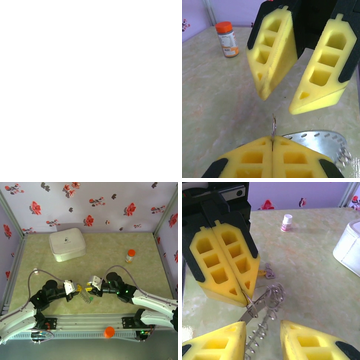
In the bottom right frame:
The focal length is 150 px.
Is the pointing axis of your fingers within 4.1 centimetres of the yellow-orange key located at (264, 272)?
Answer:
no
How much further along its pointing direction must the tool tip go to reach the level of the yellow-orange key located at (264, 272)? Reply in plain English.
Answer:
25.2 centimetres forward.
